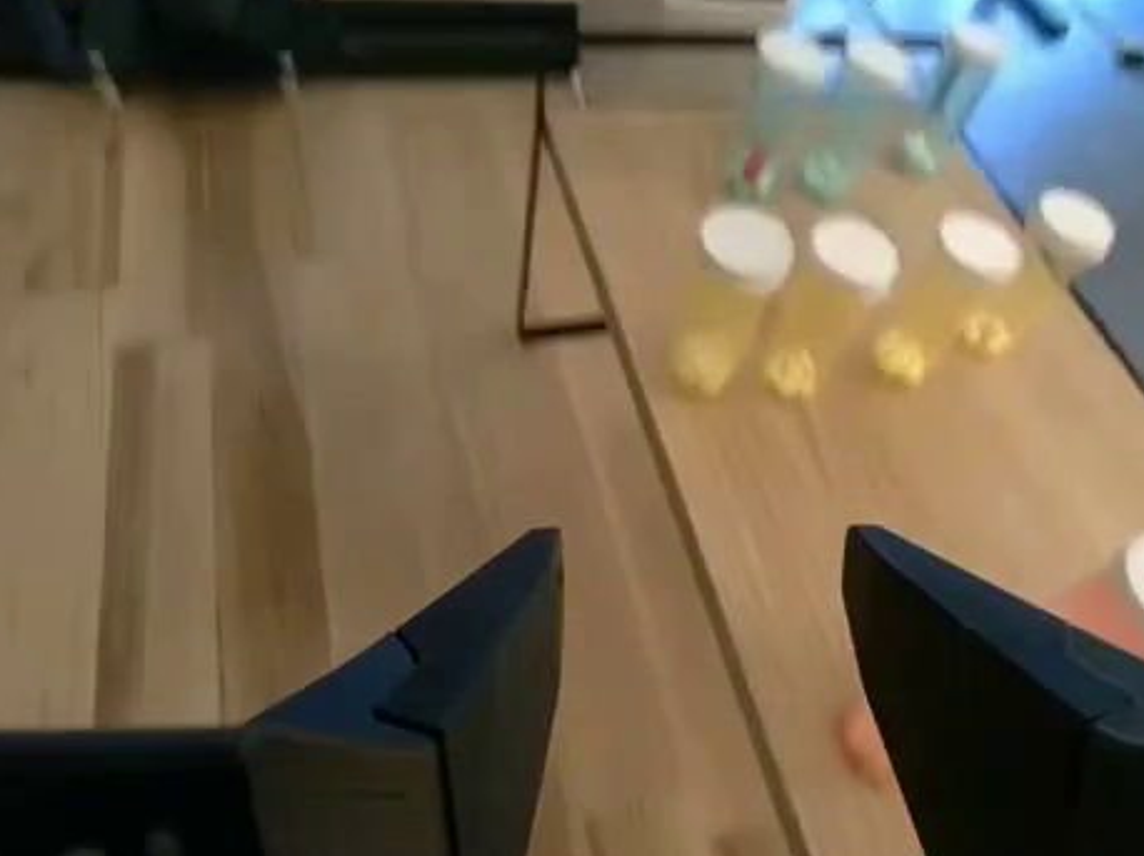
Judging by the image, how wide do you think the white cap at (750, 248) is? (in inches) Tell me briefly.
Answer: The width across the white cap at (750, 248) works out to 1.1 in.
